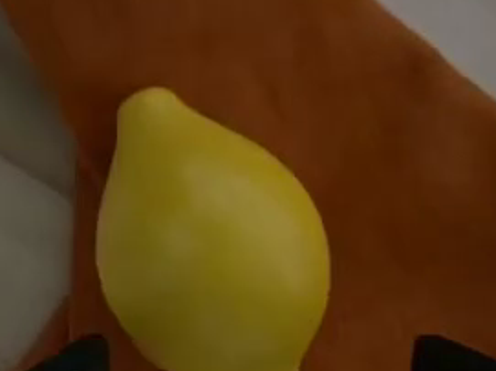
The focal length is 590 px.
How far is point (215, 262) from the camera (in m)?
0.101
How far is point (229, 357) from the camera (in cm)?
10.8
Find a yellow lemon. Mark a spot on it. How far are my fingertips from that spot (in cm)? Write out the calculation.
Where the fingertips would meet: pixel (263, 369), depth ≈ 11.0 cm
Yellow lemon: pixel (209, 273), depth ≈ 10.1 cm
Forward = object depth - fingertip depth = 10.1 - 11.0 = -0.9 cm
Right of the fingertips ≈ -1.0 cm
Down from the fingertips ≈ -1.8 cm
Distance = √(forward² + right² + down²) = √((-0.9)² + (-1.0)² + (-1.8)²) = 2.2 cm
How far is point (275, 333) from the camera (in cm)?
10.5
